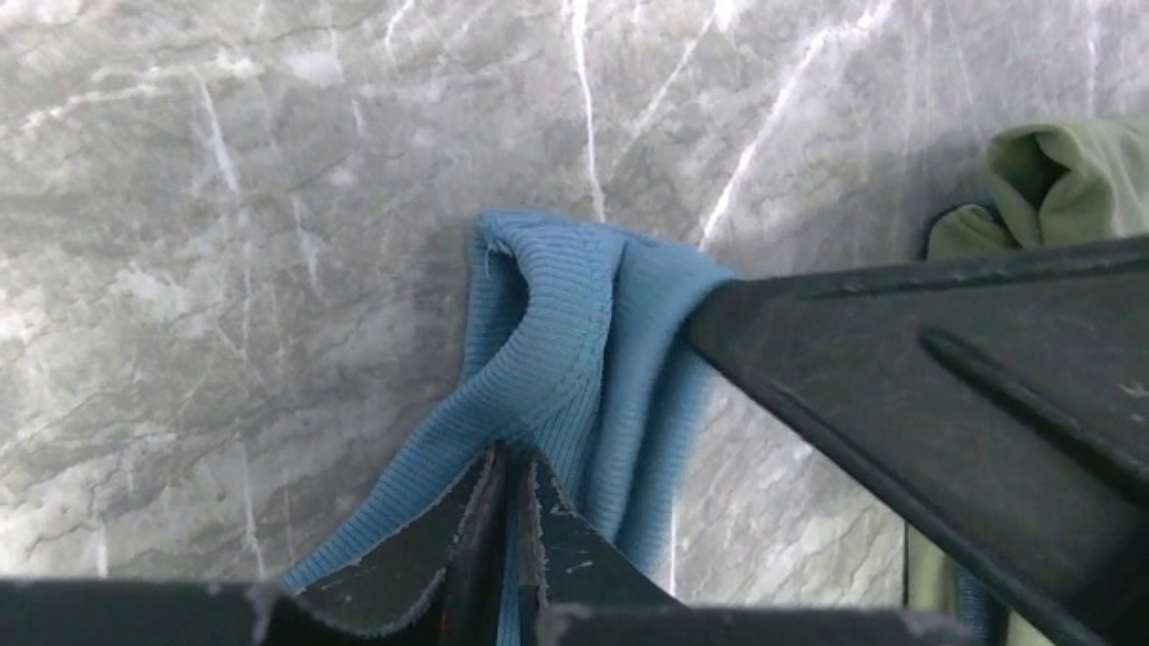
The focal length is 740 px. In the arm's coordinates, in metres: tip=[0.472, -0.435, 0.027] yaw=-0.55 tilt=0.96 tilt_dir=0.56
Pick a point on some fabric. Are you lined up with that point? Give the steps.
Fabric: at (1066, 180)
Where the gripper would land if it went straight down: (494, 458)
Offset right in the picture ≈ 0.137 m
Offset up in the picture ≈ 0.066 m
Picture right, in the arm's axes = (cos(yaw), sin(yaw)) = (cos(-0.55), sin(-0.55)) = (0.853, -0.523)
Picture up, in the arm's axes = (-sin(yaw), cos(yaw)) = (0.523, 0.853)
Move = offset right * picture right + offset up * picture up = 0.137 * (0.853, -0.523) + 0.066 * (0.523, 0.853) = (0.151, -0.015) m
Target = tip + move = (0.472, -0.435) + (0.151, -0.015) = (0.623, -0.450) m
Distance to move = sqrt(0.151^2 + (-0.015)^2) = 0.152 m
Lined up (within 0.02 m)? 0.152 >= 0.02, so no
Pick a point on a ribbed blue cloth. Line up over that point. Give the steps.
Ribbed blue cloth: at (583, 376)
Where the gripper would land if it went straight down: (494, 458)
Offset right in the picture ≈ 0.007 m
Offset up in the picture ≈ 0.018 m
Picture right, in the arm's axes = (cos(yaw), sin(yaw)) = (cos(-0.55), sin(-0.55)) = (0.853, -0.523)
Picture up, in the arm's axes = (-sin(yaw), cos(yaw)) = (0.523, 0.853)
Move = offset right * picture right + offset up * picture up = 0.007 * (0.853, -0.523) + 0.018 * (0.523, 0.853) = (0.015, 0.012) m
Target = tip + move = (0.472, -0.435) + (0.015, 0.012) = (0.487, -0.423) m
Distance to move = sqrt(0.015^2 + 0.012^2) = 0.019 m
Lined up before moving (within 0.02 m)? 0.019 < 0.02, so yes
